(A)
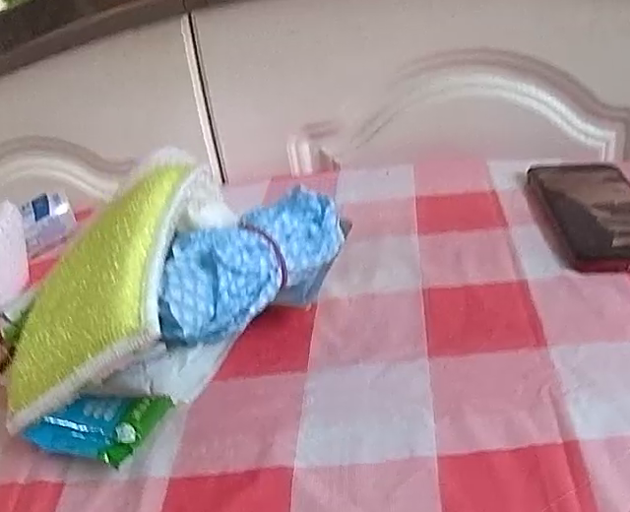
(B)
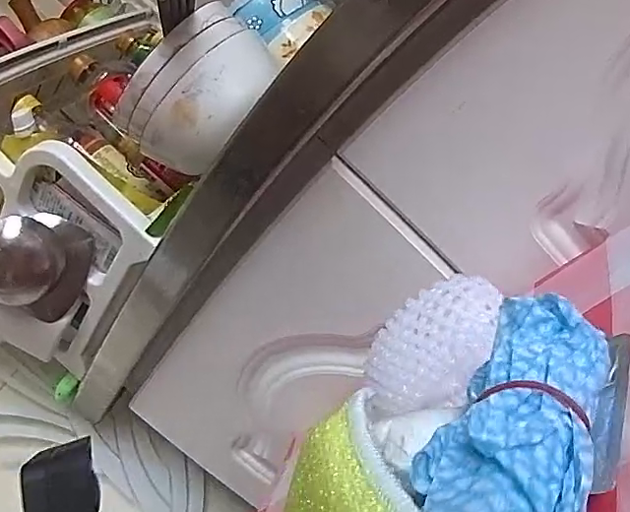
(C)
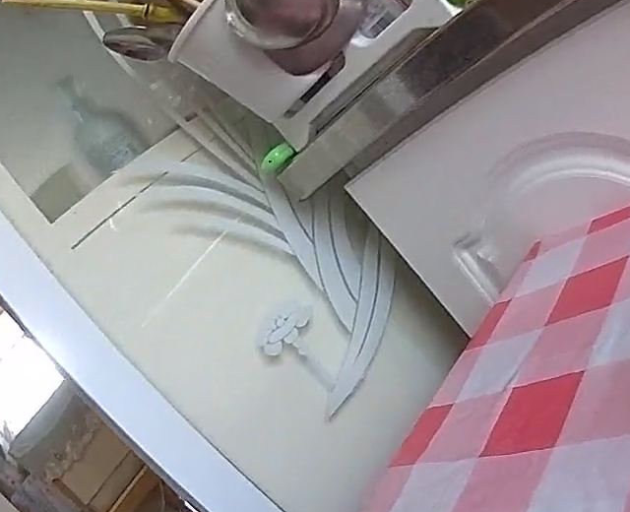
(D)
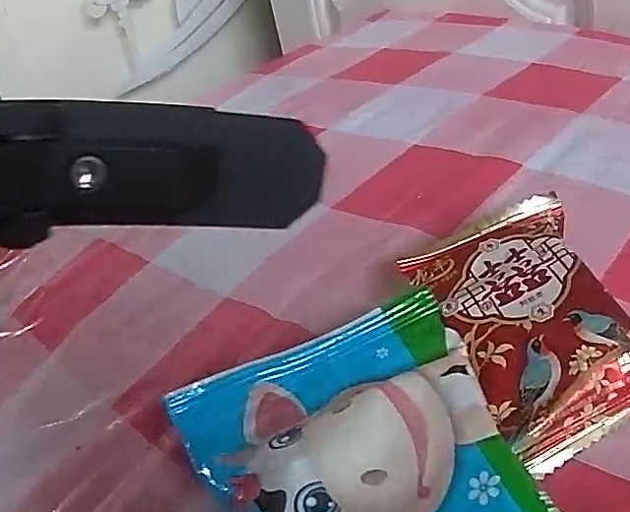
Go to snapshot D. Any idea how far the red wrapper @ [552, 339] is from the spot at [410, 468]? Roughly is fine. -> Approximately 49 mm
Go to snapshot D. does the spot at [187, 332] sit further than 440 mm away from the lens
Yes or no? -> No
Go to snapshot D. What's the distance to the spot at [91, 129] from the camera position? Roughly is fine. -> Approximately 81 mm
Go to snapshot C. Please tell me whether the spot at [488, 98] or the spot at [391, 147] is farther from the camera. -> The spot at [391, 147]
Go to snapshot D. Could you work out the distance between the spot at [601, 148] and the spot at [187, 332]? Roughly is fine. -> Approximately 180 mm
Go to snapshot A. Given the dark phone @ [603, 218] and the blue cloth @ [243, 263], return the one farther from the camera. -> The dark phone
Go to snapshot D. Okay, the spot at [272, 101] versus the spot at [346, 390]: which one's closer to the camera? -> The spot at [346, 390]
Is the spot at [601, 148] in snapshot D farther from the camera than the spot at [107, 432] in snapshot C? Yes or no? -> No
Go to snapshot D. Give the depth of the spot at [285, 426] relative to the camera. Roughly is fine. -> Approximately 138 mm
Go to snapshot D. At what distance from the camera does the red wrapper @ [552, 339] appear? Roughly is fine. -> Approximately 136 mm
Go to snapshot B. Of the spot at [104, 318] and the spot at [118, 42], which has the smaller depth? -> The spot at [104, 318]
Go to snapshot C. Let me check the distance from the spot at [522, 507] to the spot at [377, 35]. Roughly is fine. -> Approximately 409 mm
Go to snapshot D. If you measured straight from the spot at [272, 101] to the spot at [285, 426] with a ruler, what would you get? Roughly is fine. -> Approximately 263 mm
